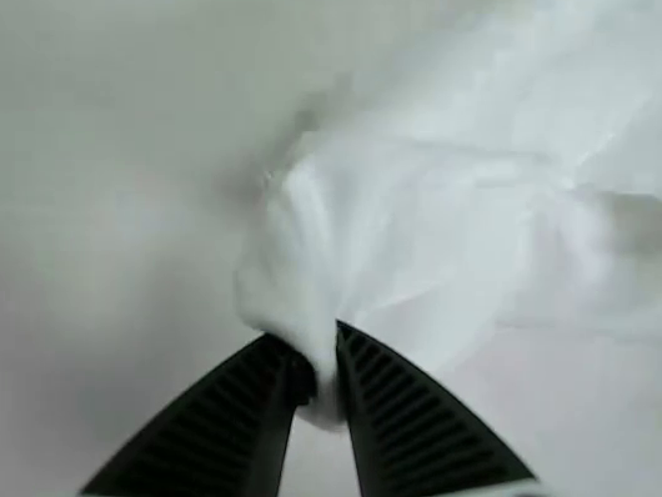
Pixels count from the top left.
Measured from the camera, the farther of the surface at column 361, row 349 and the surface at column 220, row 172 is the surface at column 220, row 172.
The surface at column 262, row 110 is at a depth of 19.3 centimetres.
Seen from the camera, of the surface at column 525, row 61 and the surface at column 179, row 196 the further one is the surface at column 179, row 196.
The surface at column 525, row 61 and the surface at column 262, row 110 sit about 8.6 centimetres from each other.
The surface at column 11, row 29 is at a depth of 19.3 centimetres.
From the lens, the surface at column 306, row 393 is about 12.2 centimetres away.
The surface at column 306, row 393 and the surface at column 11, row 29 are 16.2 centimetres apart.
